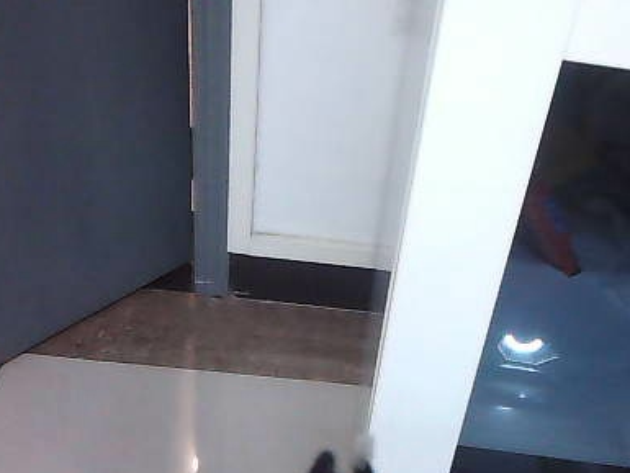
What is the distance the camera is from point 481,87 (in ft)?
1.310

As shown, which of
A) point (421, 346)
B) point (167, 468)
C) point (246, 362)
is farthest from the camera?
point (246, 362)

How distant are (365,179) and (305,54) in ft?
0.729

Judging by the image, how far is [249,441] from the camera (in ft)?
3.488

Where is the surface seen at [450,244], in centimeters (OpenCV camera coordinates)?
(8.6, 0.6, 46.6)

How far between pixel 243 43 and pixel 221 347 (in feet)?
1.541

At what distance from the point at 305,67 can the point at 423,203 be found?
65.0cm

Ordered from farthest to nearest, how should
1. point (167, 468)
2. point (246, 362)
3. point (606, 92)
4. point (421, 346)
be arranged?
1. point (246, 362)
2. point (167, 468)
3. point (421, 346)
4. point (606, 92)

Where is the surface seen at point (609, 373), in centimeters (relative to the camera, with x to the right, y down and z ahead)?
(26.5, 12.5, 65.4)

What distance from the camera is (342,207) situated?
1198 mm

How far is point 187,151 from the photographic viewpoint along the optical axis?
1.196 meters

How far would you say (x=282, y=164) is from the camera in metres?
1.164

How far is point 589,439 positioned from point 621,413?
1.77 inches

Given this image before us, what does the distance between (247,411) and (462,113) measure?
0.785 metres

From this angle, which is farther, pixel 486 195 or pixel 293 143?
pixel 293 143

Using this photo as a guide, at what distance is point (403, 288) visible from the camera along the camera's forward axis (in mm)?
493

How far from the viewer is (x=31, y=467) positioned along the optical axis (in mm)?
1020

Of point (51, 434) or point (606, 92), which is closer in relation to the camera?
point (606, 92)

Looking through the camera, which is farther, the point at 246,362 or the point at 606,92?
the point at 246,362

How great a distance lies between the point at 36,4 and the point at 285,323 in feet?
2.019

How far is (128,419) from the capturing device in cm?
107.9

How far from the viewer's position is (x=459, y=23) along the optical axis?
379 mm

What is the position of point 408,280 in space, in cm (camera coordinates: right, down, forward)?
(6.1, 2.9, 48.8)
